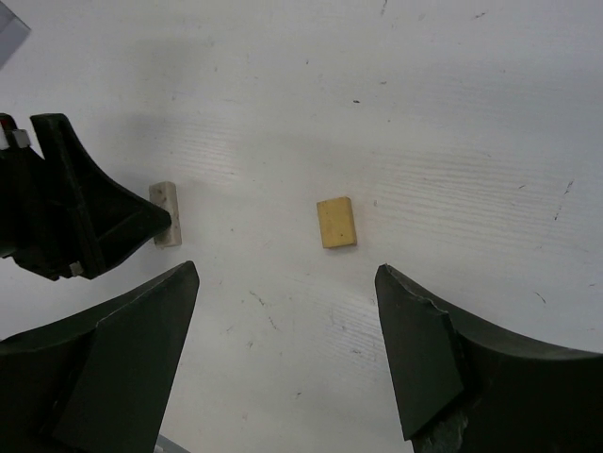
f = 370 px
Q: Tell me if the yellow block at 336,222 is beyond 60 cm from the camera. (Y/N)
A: N
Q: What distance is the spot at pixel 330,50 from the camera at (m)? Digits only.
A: 0.268
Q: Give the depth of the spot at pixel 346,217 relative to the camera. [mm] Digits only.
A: 248
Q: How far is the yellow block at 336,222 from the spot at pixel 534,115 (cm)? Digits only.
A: 13.5
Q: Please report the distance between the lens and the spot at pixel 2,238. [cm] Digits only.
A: 19.9
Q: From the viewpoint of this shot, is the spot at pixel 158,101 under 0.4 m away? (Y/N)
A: Y
